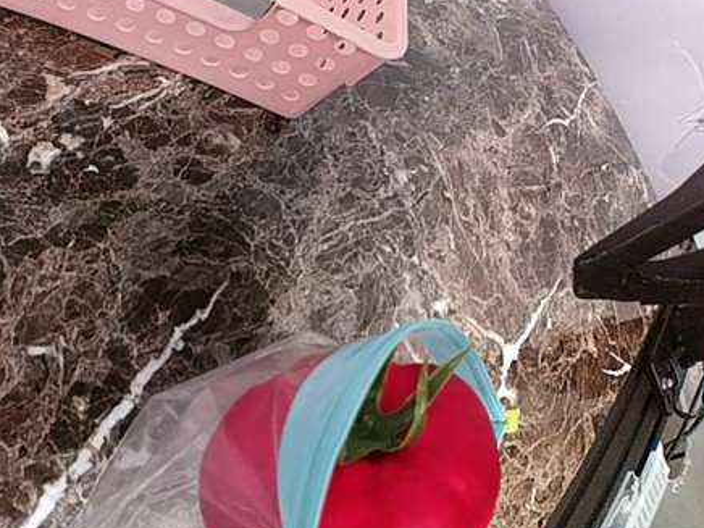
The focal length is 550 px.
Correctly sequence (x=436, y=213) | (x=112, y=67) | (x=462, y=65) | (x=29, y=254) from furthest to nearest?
(x=462, y=65) > (x=436, y=213) > (x=112, y=67) > (x=29, y=254)

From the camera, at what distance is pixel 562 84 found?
1.739 feet

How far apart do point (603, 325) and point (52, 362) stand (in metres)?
0.41

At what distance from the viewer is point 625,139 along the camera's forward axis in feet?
1.97

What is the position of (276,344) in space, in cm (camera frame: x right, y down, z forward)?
(-3.4, 3.6, 24.7)

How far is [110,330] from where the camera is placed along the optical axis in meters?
0.20

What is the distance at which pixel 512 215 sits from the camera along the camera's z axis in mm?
391

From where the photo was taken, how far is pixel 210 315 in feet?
0.76

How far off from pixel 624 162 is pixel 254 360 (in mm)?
513

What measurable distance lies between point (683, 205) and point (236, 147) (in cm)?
20.4

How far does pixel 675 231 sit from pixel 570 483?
0.958ft

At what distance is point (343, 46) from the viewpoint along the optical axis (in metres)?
0.23

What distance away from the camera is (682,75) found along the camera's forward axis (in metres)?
0.59

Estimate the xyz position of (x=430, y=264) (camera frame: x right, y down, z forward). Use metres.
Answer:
(0.046, 0.000, 0.323)

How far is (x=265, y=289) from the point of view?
251 mm

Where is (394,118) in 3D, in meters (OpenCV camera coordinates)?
(0.028, -0.092, 0.343)

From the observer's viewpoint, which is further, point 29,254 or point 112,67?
point 112,67

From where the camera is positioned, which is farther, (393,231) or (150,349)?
(393,231)

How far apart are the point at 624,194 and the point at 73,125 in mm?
527

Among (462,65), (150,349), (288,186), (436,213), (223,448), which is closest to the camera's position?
(223,448)

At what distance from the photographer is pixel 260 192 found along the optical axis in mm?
266

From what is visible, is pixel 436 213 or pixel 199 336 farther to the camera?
pixel 436 213

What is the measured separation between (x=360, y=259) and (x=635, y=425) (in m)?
0.32
